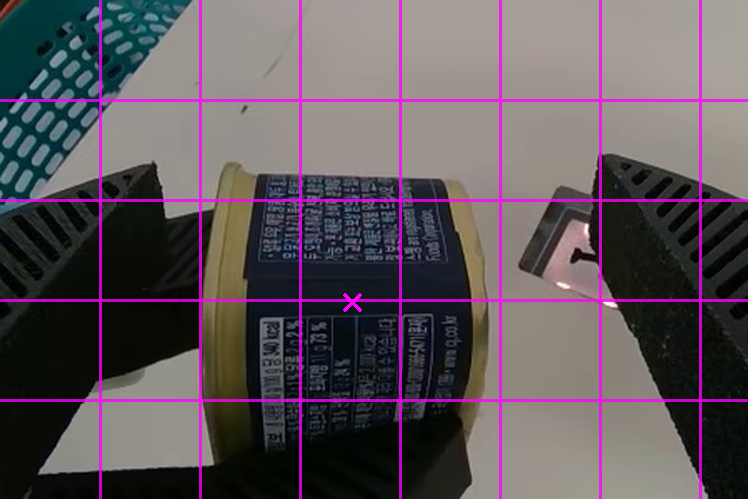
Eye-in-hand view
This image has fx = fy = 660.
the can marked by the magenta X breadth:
52 mm
